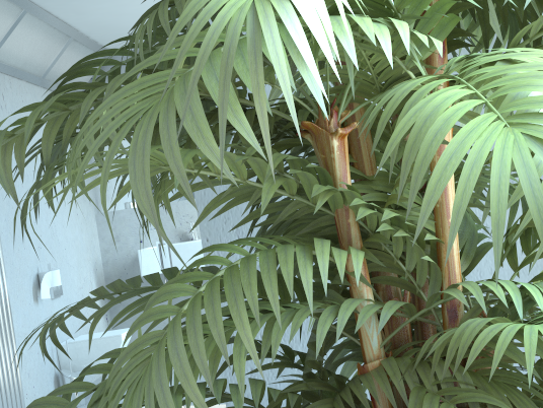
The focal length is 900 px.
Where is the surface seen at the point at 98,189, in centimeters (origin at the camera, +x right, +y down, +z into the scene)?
(-39, -3, 209)

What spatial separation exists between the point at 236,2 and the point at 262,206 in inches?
11.1

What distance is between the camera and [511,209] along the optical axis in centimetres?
122

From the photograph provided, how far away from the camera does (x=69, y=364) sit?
2.10 m

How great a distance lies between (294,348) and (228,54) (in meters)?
1.58

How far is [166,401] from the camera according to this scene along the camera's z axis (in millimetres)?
767

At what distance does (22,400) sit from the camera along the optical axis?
211 cm

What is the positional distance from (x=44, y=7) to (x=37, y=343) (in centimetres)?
77

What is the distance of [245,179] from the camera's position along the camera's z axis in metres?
0.89

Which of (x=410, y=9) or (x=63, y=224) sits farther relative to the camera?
(x=63, y=224)

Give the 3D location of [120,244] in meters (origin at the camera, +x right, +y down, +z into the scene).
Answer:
(-0.34, 0.09, 2.09)

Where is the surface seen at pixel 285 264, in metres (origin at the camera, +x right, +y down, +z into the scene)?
(0.01, 0.05, 0.82)

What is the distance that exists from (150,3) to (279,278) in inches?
48.1

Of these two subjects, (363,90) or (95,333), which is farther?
(95,333)

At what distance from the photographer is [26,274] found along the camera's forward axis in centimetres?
210

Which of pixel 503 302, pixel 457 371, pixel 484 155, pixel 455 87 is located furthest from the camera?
pixel 457 371

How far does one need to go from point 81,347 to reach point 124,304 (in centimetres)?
14

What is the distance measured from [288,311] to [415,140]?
0.36 metres

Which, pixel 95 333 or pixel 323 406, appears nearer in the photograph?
pixel 323 406

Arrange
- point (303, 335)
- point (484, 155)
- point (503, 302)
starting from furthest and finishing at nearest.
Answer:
point (303, 335)
point (503, 302)
point (484, 155)

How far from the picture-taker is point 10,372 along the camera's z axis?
6.92 feet

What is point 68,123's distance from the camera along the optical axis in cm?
96

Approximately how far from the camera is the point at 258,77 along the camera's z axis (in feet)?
1.74
